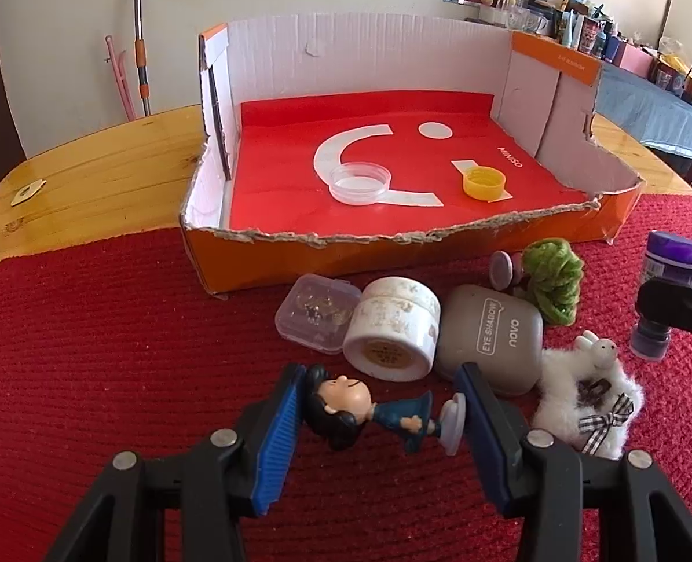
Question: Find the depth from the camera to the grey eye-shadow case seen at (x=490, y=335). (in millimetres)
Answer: around 137 mm

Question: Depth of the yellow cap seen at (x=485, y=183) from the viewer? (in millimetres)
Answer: around 237 mm

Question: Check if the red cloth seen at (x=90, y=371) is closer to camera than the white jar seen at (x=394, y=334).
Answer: no

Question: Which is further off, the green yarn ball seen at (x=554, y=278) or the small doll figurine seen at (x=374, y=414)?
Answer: the green yarn ball

